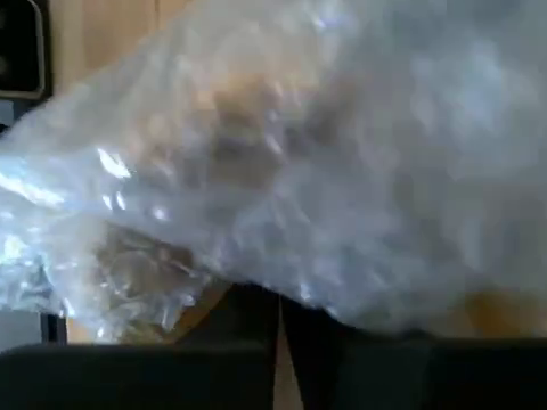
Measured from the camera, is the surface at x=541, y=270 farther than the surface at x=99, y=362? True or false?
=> True.
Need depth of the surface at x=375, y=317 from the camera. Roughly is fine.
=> 3 inches.
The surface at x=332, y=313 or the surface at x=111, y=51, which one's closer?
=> The surface at x=332, y=313.
